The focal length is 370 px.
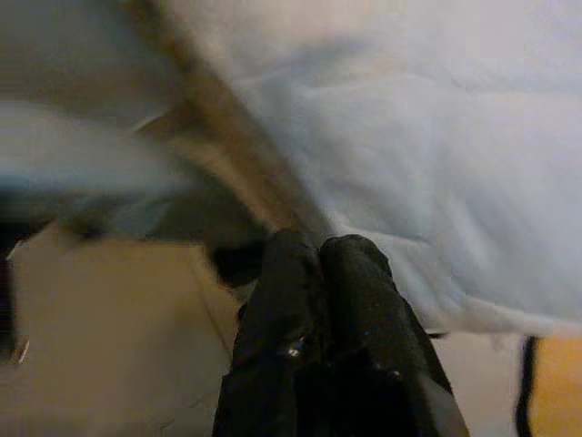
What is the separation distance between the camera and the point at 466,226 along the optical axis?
194 mm

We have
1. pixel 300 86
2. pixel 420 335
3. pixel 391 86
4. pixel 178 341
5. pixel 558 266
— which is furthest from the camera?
pixel 178 341

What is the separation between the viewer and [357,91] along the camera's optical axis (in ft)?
0.805

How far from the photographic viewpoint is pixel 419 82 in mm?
223

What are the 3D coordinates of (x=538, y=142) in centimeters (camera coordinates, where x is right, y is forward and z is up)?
(12.7, 18.4, 3.6)

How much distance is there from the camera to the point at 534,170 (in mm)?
180

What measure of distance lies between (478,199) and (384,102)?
0.085 meters

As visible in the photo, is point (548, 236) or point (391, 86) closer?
point (548, 236)

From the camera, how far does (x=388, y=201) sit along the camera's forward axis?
227 mm

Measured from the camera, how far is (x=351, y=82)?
0.819 feet

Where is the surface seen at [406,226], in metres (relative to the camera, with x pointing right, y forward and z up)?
(0.071, 0.220, -0.007)

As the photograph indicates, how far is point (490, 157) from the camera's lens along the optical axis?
0.191 m

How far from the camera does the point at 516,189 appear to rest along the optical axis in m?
0.181

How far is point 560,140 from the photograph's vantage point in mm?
180

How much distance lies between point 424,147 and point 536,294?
95 millimetres

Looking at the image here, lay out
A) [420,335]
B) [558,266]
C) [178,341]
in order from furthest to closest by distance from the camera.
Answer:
[178,341]
[558,266]
[420,335]

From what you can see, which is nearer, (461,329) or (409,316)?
(409,316)

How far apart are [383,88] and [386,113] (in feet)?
0.058

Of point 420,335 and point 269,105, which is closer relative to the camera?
point 420,335

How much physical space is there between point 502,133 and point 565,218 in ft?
0.174

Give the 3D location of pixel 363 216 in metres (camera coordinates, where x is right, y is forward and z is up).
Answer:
(0.050, 0.246, -0.001)

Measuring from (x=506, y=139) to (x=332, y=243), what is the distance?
14.9 centimetres

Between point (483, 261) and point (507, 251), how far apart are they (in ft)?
0.042
